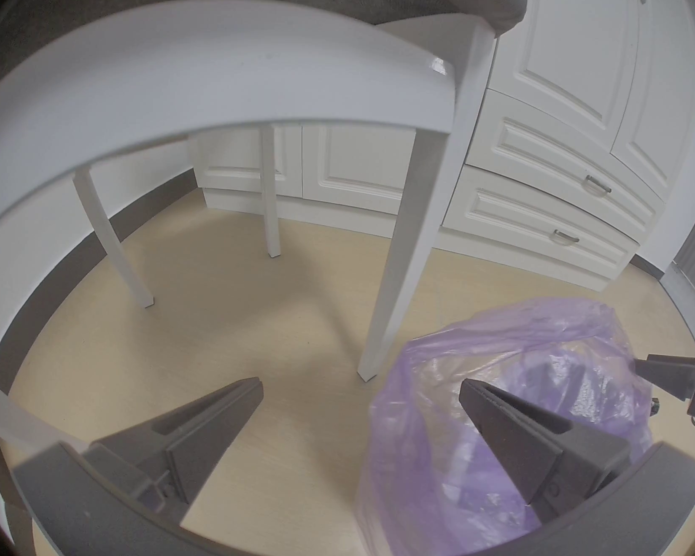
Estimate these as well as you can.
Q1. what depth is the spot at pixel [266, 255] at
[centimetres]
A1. 54.8 centimetres.

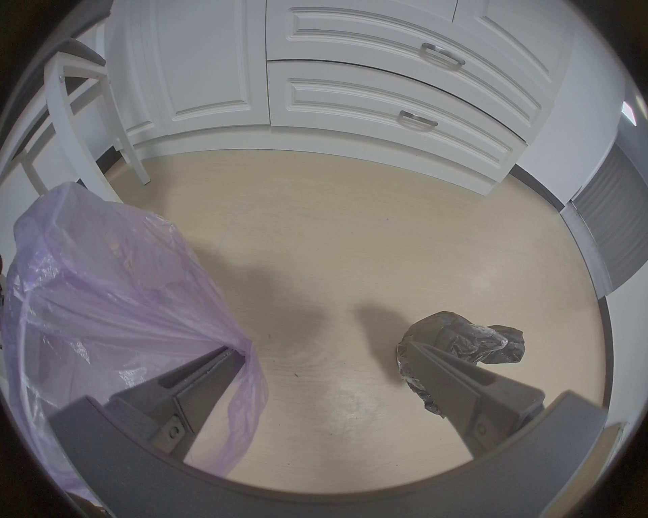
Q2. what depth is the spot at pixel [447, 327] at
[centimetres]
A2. 10.8 centimetres.

